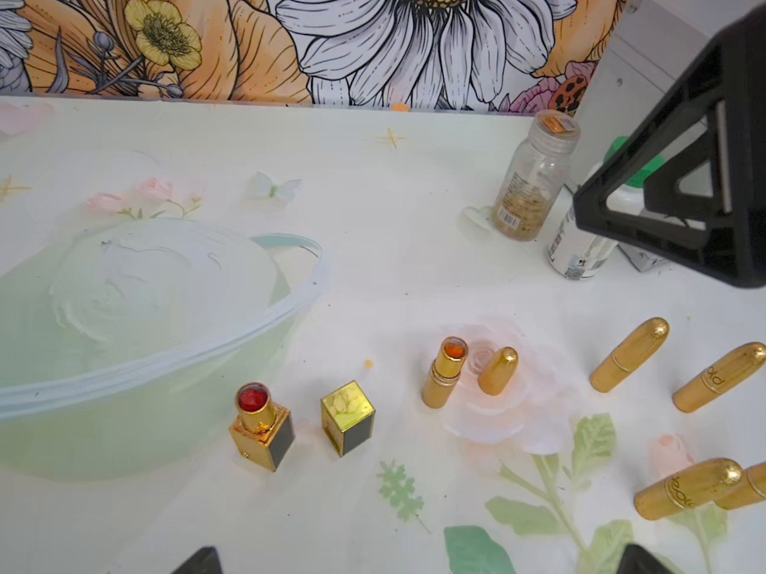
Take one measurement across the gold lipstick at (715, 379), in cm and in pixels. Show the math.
True size ≈ 7.2 cm
Endpoints: (677, 407), (765, 345)
Apparent size = √((765 − 677)² + (407 − 345)²) = 108 px
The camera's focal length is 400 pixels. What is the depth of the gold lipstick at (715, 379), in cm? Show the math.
Depth = focal length × true size / apparent size = 400 × 7.2 / 108 = 26.7 cm
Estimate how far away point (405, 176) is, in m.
0.412
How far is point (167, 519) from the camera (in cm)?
21.6
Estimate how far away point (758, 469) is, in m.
0.251
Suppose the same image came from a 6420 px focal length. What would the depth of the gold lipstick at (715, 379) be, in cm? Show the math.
Depth = focal length × true size / apparent size = 6420 × 7.2 / 108 = 428.0 cm
